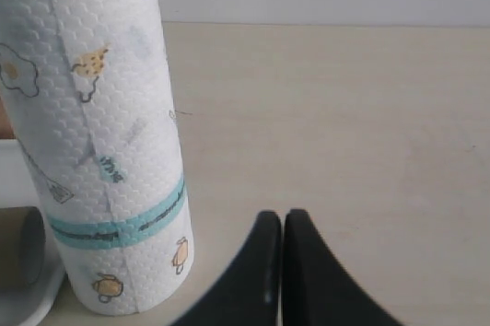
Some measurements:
Question: Suppose the arm on whichever side of the frame is closer handles the cardboard tube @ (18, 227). Is that the left-side arm?
Answer: yes

Question: After giving the photo a quarter turn to the right, is the gripper below or above the paper towel roll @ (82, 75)?
Answer: below

Question: In a right-to-left scan of the image, is the cardboard tube met before or after the midpoint?
Answer: after

